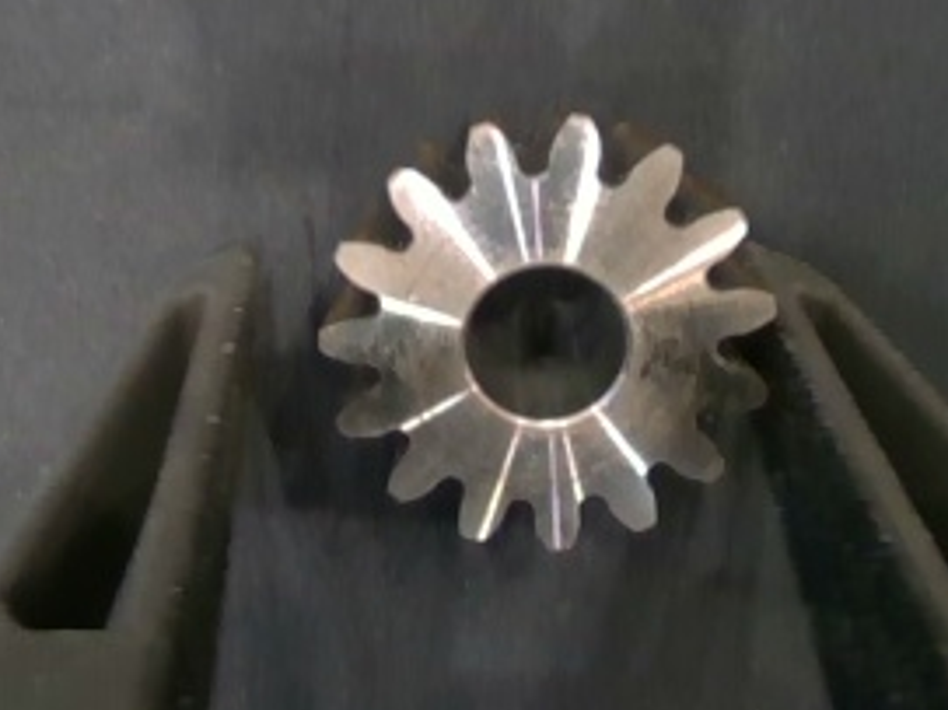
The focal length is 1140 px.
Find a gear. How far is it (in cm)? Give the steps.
Location: (554, 320)
Opposite edges: (470, 536), (601, 152)
Apparent size = √((601 - 470)² + (536 - 152)²) = 406 px
True size ≈ 4.1 cm
Distance = focal length · true size / apparent size = 1140 · 4.1 / 406 = 11.5 cm
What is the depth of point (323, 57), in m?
0.124
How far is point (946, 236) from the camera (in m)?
0.124
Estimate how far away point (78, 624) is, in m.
0.083
